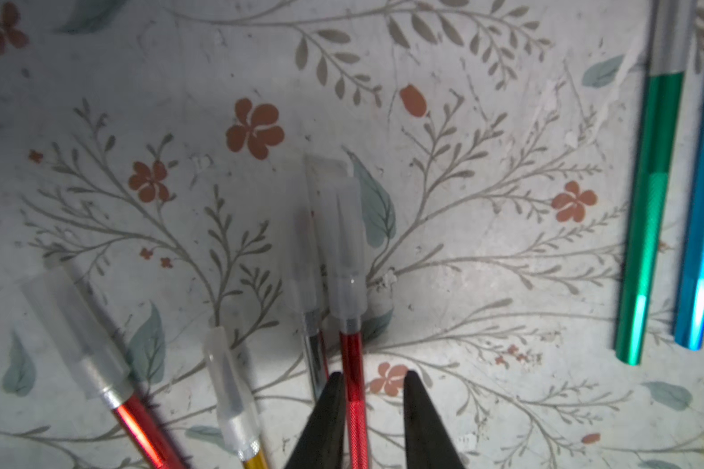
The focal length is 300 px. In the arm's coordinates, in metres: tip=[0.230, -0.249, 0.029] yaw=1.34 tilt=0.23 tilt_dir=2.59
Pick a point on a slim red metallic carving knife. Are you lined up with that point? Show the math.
Slim red metallic carving knife: pixel (354, 411)
Where the gripper would land: (368, 360)
Offset right in the picture ≈ -0.005 m
Offset up in the picture ≈ -0.018 m
Picture right, in the arm's axes = (cos(yaw), sin(yaw)) = (cos(1.34), sin(1.34)) = (0.229, 0.973)
Picture up, in the arm's axes = (-sin(yaw), cos(yaw)) = (-0.973, 0.229)
Move = offset right × picture right + offset up × picture up = -0.005 × (0.229, 0.973) + (-0.018) × (-0.973, 0.229) = (0.016, -0.009) m
New position = tip + move = (0.230, -0.249) + (0.016, -0.009) = (0.246, -0.258) m
Distance to move = √(0.016² + (-0.009)²) = 0.018 m
Lined up (within 0.02 m)? 0.018 < 0.02, so yes
